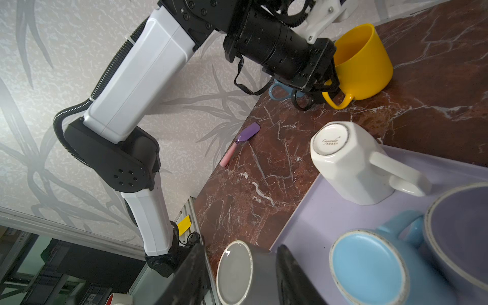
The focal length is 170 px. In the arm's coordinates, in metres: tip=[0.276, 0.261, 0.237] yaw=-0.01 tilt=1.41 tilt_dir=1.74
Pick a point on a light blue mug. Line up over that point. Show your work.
Light blue mug: pixel (380, 270)
Going straight down, the gripper lands at: (338, 293)
Gap right in the image ~ 0.039 m
Gap up in the image ~ 0.007 m
Image right, in the arm's axes = (cos(yaw), sin(yaw)) = (cos(-0.01), sin(-0.01)) = (1.000, -0.010)
Image up, in the arm's axes = (-sin(yaw), cos(yaw)) = (0.010, 1.000)
Move = gap right * image right + gap up * image up = 0.039 * (1.000, -0.010) + 0.007 * (0.010, 1.000) = (0.039, 0.007) m
New position = tip + move = (0.276, 0.261) + (0.039, 0.007) = (0.315, 0.268) m
Distance to move = sqrt(0.039**2 + 0.007**2) = 0.040 m
Lined up already (within 0.02 m)? 0.040 >= 0.02, so no
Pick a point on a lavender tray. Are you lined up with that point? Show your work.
Lavender tray: pixel (326, 215)
Going straight down, the gripper lands at: (338, 293)
Gap right in the image ~ -0.014 m
Gap up in the image ~ 0.117 m
Image right, in the arm's axes = (cos(yaw), sin(yaw)) = (cos(-0.01), sin(-0.01)) = (1.000, -0.010)
Image up, in the arm's axes = (-sin(yaw), cos(yaw)) = (0.010, 1.000)
Move = gap right * image right + gap up * image up = -0.014 * (1.000, -0.010) + 0.117 * (0.010, 1.000) = (-0.013, 0.117) m
New position = tip + move = (0.276, 0.261) + (-0.013, 0.117) = (0.263, 0.378) m
Distance to move = sqrt((-0.013)**2 + 0.117**2) = 0.118 m
Lined up (within 0.02 m)? 0.118 >= 0.02, so no
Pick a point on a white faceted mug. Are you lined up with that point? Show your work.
White faceted mug: pixel (349, 158)
Going straight down, the gripper lands at: (338, 293)
Gap right in the image ~ 0.067 m
Gap up in the image ~ 0.107 m
Image right, in the arm's axes = (cos(yaw), sin(yaw)) = (cos(-0.01), sin(-0.01)) = (1.000, -0.010)
Image up, in the arm's axes = (-sin(yaw), cos(yaw)) = (0.010, 1.000)
Move = gap right * image right + gap up * image up = 0.067 * (1.000, -0.010) + 0.107 * (0.010, 1.000) = (0.068, 0.106) m
New position = tip + move = (0.276, 0.261) + (0.068, 0.106) = (0.344, 0.367) m
Distance to move = sqrt(0.068**2 + 0.106**2) = 0.126 m
Lined up (within 0.02 m)? 0.126 >= 0.02, so no
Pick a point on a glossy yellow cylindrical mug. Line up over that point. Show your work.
Glossy yellow cylindrical mug: pixel (361, 59)
Going straight down, the gripper lands at: (338, 293)
Gap right in the image ~ 0.161 m
Gap up in the image ~ 0.264 m
Image right, in the arm's axes = (cos(yaw), sin(yaw)) = (cos(-0.01), sin(-0.01)) = (1.000, -0.010)
Image up, in the arm's axes = (-sin(yaw), cos(yaw)) = (0.010, 1.000)
Move = gap right * image right + gap up * image up = 0.161 * (1.000, -0.010) + 0.264 * (0.010, 1.000) = (0.164, 0.262) m
New position = tip + move = (0.276, 0.261) + (0.164, 0.262) = (0.440, 0.523) m
Distance to move = sqrt(0.164**2 + 0.262**2) = 0.309 m
Lined up already (within 0.02 m)? 0.309 >= 0.02, so no
